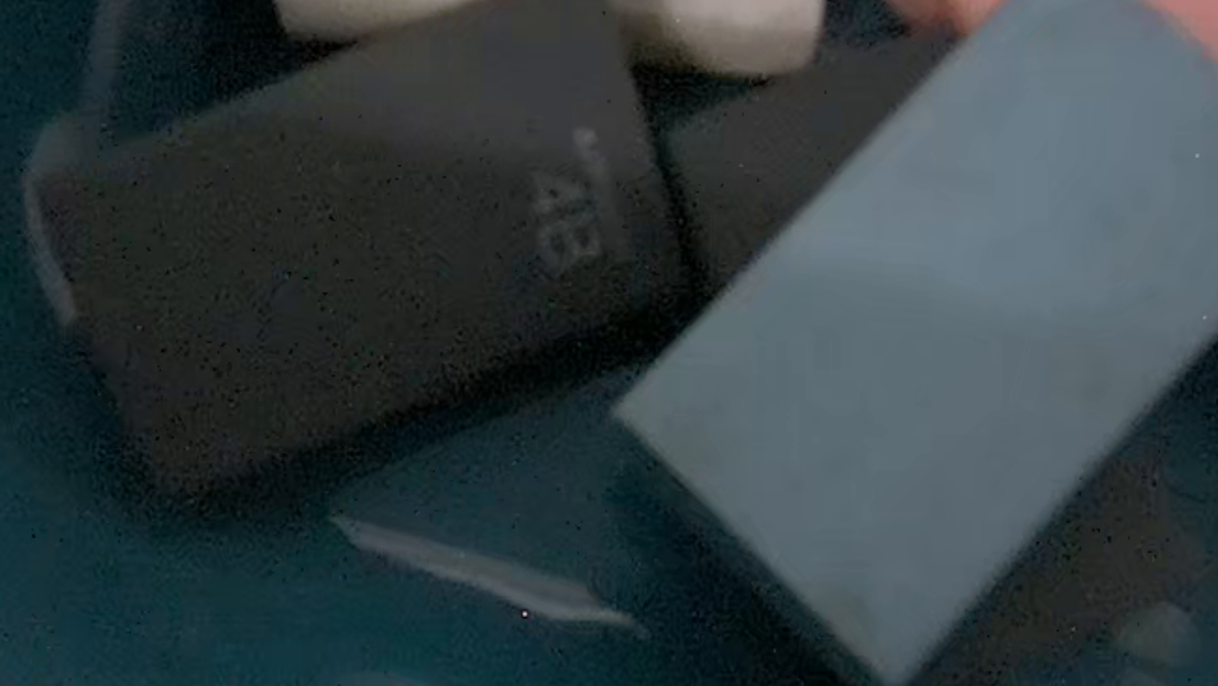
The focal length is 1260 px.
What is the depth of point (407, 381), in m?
0.094
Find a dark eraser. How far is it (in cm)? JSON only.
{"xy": [383, 229], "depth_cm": 9.1}
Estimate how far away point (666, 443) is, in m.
0.082
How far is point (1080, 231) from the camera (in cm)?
8.2
